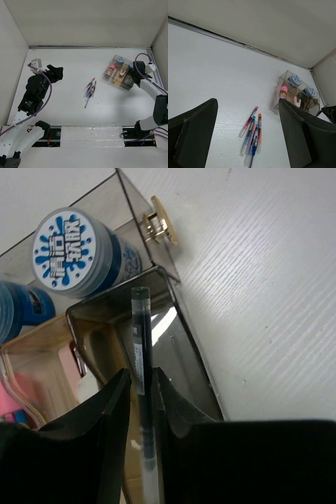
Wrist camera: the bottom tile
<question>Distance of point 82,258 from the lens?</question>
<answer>0.192 meters</answer>
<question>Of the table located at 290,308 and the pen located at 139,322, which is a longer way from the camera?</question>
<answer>the table</answer>
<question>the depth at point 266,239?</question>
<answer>0.223 meters</answer>
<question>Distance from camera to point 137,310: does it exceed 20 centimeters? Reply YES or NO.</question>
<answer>NO</answer>
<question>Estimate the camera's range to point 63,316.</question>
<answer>0.207 meters</answer>
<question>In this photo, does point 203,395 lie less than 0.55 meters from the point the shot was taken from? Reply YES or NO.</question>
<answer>YES</answer>
